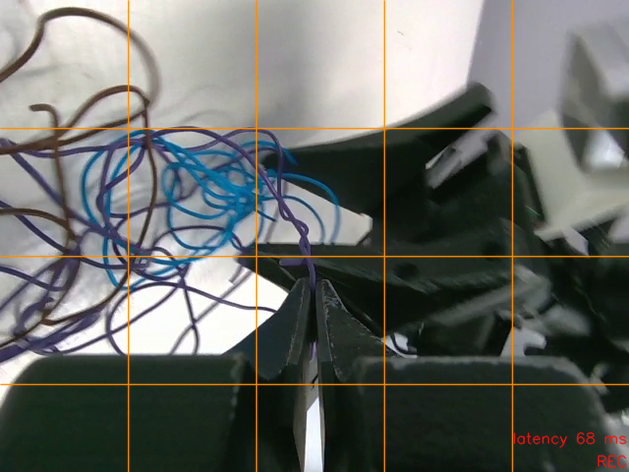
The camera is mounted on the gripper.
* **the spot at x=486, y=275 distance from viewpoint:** 5.3 inches
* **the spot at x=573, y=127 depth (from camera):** 5.8 inches
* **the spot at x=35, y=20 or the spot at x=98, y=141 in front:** The spot at x=35, y=20
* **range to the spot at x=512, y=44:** 19.5 inches
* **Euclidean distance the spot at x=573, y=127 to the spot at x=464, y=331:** 9.4 inches
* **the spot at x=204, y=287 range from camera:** 8.5 inches
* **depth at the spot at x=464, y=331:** 13.8 inches
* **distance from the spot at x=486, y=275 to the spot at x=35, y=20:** 6.4 inches
